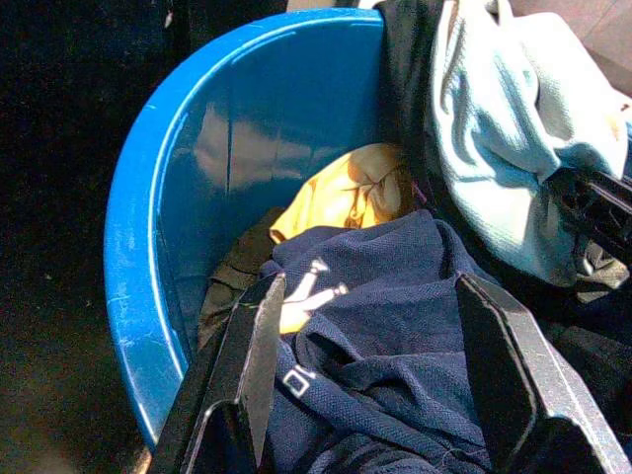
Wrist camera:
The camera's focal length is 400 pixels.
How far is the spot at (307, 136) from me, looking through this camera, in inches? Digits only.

10.9

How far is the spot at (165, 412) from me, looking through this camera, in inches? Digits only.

3.6

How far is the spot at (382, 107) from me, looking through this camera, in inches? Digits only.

11.0

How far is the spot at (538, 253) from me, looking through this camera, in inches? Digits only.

8.9

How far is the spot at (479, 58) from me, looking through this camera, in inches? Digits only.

8.0

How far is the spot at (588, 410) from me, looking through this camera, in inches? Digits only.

2.6

